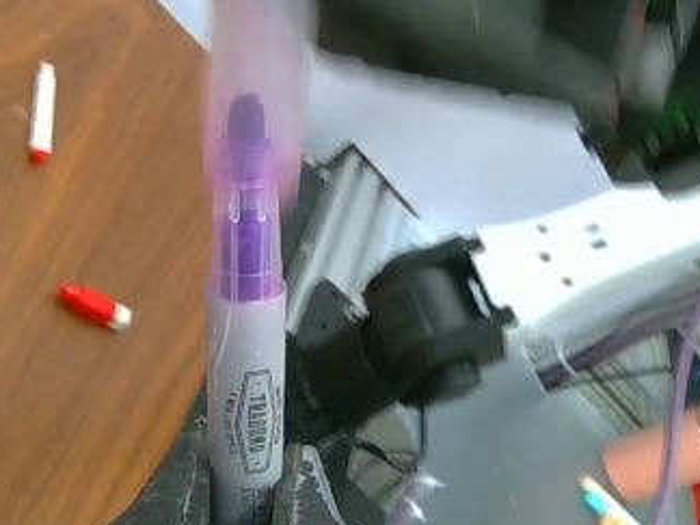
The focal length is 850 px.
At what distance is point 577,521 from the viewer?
0.762 meters

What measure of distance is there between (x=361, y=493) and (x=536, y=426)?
0.973 feet

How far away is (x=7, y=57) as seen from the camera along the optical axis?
20.50 inches

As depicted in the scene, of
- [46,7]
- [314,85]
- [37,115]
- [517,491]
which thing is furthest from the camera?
[314,85]

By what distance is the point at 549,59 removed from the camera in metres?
0.143

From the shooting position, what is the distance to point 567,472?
0.798m

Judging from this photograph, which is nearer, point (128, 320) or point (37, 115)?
point (128, 320)

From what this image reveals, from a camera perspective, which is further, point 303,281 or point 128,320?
point 303,281

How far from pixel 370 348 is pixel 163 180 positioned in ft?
0.608

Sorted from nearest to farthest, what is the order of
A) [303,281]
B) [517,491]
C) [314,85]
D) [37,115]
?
[37,115], [303,281], [517,491], [314,85]

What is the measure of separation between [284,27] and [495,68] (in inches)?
1.61

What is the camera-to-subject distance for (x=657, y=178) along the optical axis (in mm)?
297

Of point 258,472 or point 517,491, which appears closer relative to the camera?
point 258,472

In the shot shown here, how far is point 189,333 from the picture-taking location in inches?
20.45

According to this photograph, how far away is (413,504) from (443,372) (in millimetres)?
146

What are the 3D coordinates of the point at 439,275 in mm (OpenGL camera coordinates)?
(51, -8, -493)

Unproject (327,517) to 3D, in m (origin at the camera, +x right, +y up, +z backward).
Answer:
(-0.003, -0.032, -0.105)

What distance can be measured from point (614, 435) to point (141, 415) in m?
0.630

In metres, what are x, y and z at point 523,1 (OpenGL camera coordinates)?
(0.027, 0.041, -0.139)

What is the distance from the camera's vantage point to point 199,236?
0.576 m

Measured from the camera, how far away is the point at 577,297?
0.479m

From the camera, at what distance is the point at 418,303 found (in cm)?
48.9

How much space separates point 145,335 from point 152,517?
1.310 ft
